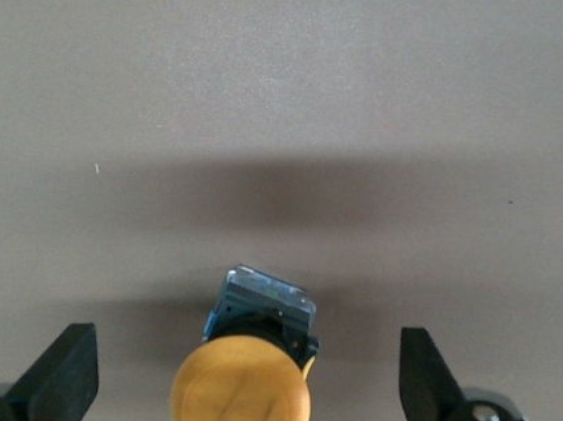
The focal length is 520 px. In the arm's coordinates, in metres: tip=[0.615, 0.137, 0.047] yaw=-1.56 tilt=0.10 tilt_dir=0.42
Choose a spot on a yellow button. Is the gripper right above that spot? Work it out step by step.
Yellow button: at (240, 400)
Spot straight below the gripper: (253, 340)
Gap right in the image ≈ -0.001 m
Gap up in the image ≈ -0.006 m
Image right, in the arm's axes = (cos(yaw), sin(yaw)) = (cos(-1.56), sin(-1.56)) = (0.011, -1.000)
Image up, in the arm's axes = (-sin(yaw), cos(yaw)) = (1.000, 0.011)
Move = gap right · image right + gap up · image up = -0.001 · (0.011, -1.000) + (-0.006) · (1.000, 0.011) = (-0.006, 0.001) m
Goal = tip + move = (0.615, 0.137) + (-0.006, 0.001) = (0.609, 0.138) m
Length of the move = √((-0.006)² + 0.001²) = 0.006 m
Lined up (within 0.02 m)? 0.006 < 0.02, so yes
